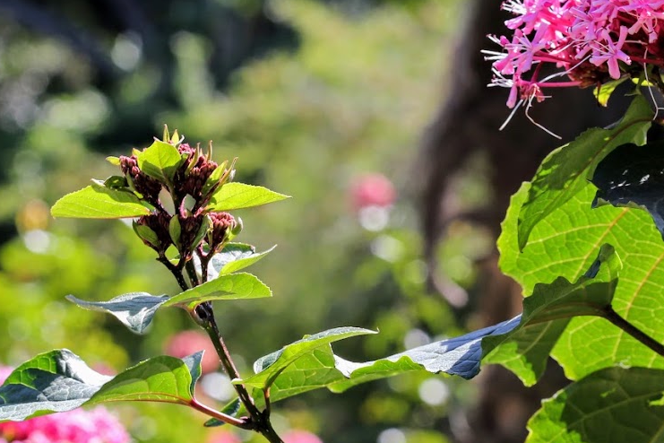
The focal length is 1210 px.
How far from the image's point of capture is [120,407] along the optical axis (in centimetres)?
277

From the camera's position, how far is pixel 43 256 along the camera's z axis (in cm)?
310

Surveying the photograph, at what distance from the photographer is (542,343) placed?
77 centimetres

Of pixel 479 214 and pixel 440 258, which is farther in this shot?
pixel 440 258

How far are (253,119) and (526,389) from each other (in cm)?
565

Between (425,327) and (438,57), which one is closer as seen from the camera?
(425,327)

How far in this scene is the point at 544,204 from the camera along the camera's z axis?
2.35 ft

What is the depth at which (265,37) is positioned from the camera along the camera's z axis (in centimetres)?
1630

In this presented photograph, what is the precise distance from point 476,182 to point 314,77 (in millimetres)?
2638

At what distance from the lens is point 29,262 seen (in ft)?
10.2

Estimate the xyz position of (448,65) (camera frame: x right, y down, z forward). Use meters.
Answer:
(0.26, -0.35, 2.73)

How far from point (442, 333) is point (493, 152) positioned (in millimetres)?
776

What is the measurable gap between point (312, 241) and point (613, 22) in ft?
18.3

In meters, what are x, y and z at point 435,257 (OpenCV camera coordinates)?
(0.23, 0.08, 2.72)

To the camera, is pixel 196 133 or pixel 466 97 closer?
pixel 466 97

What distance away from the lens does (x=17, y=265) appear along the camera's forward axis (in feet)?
10.3

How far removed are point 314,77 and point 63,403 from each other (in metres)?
7.26

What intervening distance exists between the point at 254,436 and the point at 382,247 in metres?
0.65

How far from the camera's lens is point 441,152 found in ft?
7.91

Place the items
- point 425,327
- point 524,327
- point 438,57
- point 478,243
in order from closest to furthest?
point 524,327 < point 425,327 < point 478,243 < point 438,57

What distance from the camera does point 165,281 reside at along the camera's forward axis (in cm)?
607

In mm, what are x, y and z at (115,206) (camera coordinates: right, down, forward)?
(-122, -8, 693)

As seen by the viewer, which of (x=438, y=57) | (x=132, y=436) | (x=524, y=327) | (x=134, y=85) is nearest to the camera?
(x=524, y=327)
